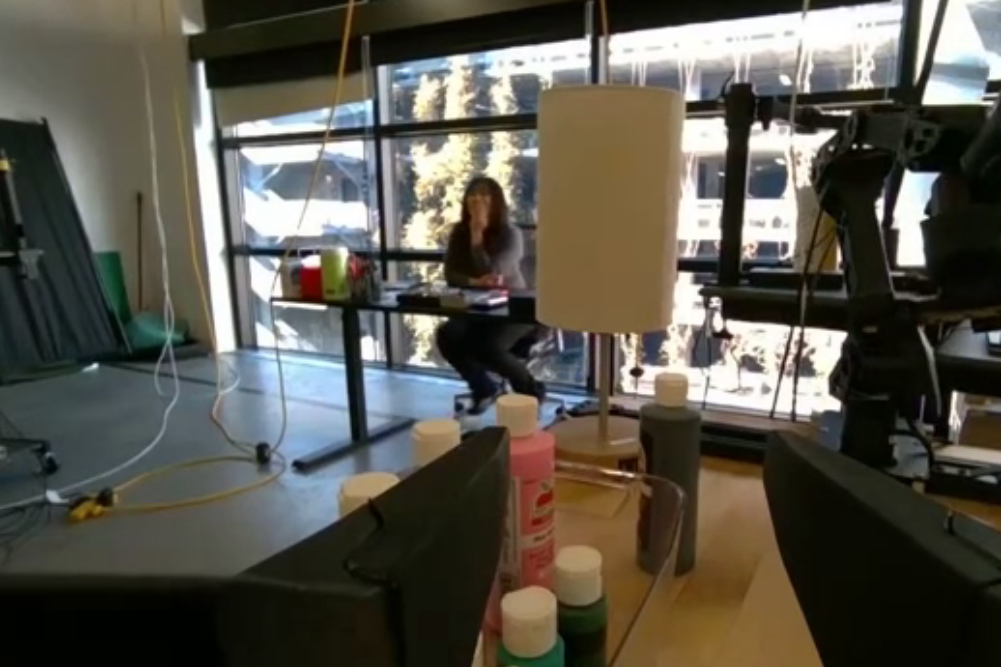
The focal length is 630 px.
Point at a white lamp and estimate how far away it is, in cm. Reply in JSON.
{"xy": [607, 126], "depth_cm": 60.7}
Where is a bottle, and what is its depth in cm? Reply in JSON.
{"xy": [669, 418], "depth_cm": 48.4}
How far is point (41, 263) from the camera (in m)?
3.802
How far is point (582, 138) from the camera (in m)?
0.618
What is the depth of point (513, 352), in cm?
288.4
